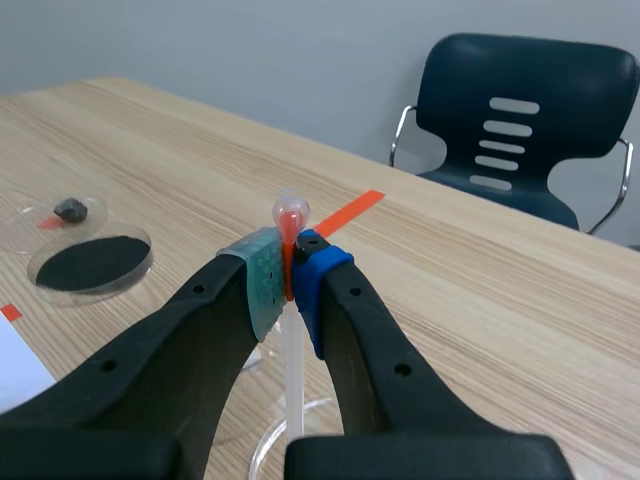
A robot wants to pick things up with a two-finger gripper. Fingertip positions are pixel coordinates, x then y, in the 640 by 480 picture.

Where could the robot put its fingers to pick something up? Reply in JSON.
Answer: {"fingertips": [[43, 220], [100, 212]]}

